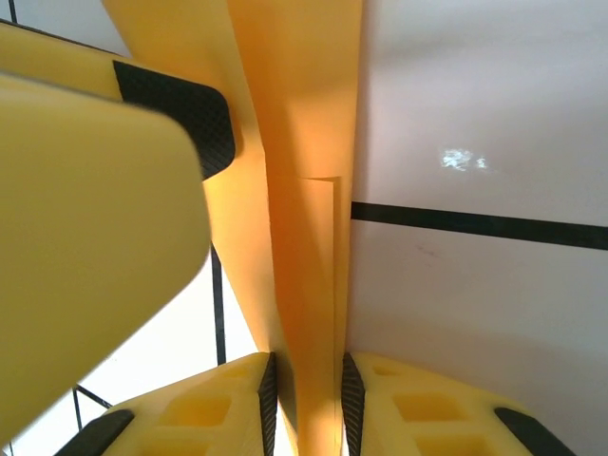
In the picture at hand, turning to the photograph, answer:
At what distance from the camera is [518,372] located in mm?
73

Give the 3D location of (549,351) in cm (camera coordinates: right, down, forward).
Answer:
(4.6, 2.2, 6.9)

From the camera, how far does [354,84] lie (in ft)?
0.25

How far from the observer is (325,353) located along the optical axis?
9.2 cm

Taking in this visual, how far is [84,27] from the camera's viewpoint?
121mm

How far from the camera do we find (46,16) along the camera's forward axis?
5.13 inches

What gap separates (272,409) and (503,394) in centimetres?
5.2

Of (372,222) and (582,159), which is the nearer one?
(582,159)

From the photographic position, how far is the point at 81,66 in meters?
0.06

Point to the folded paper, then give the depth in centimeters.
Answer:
[304,142], 8.0 centimeters

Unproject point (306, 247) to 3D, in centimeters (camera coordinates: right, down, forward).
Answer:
(0.1, 0.4, 8.6)

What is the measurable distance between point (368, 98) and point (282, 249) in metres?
0.04

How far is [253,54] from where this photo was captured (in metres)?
0.08

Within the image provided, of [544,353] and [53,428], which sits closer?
[544,353]

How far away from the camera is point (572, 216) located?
0.06 metres

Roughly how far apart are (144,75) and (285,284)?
0.175 ft

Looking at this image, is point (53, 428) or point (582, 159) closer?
point (582, 159)
